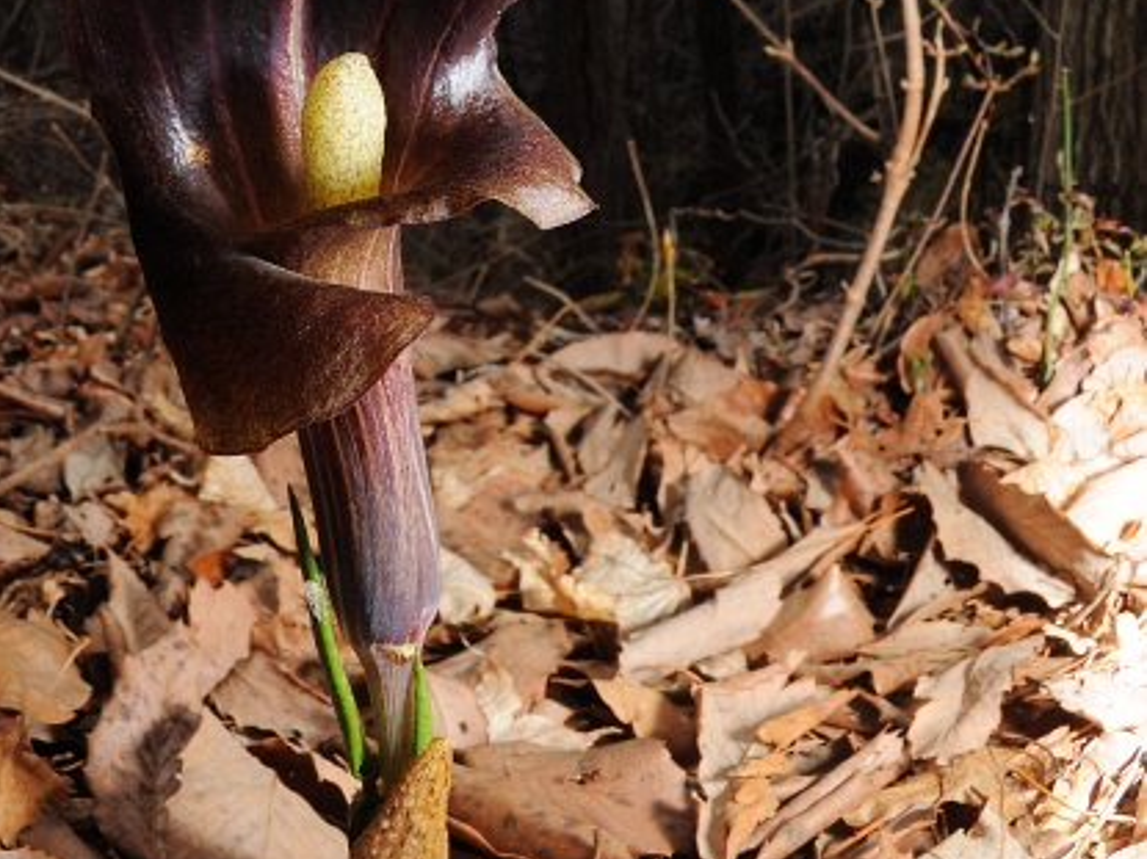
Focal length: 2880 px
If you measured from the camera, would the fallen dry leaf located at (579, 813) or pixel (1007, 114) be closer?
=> The fallen dry leaf located at (579, 813) is nearer the lens.
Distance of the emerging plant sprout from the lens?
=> Approximately 387 mm.
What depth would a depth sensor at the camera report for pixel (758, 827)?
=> Looks like 488 mm.
